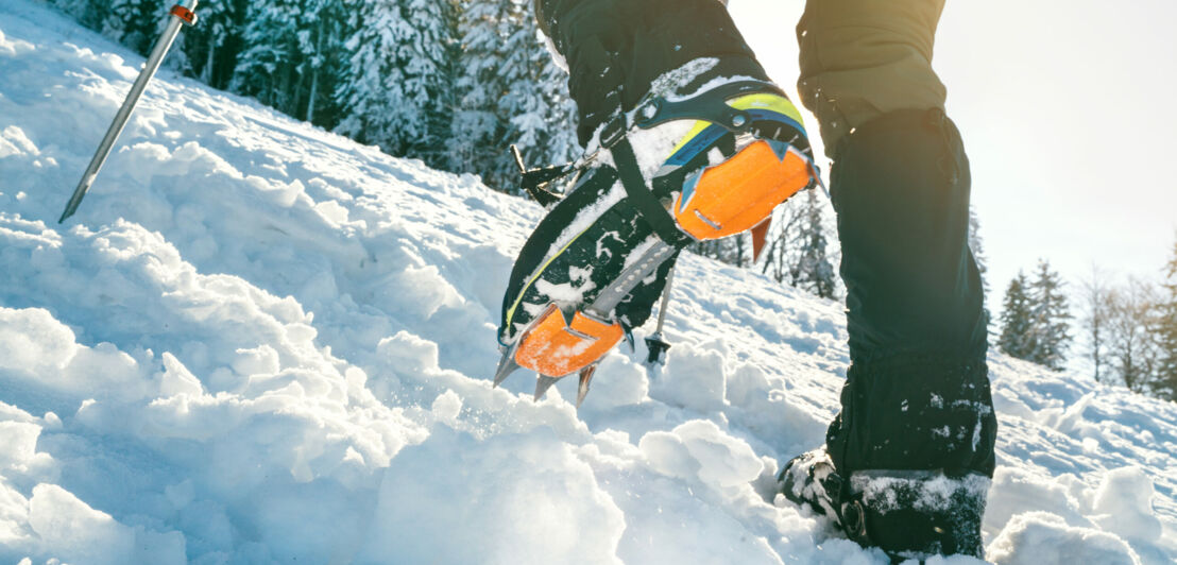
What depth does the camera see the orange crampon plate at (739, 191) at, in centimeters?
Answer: It's about 62.9 centimeters away.
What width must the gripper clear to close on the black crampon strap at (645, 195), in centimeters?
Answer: Something like 2.2 centimeters.
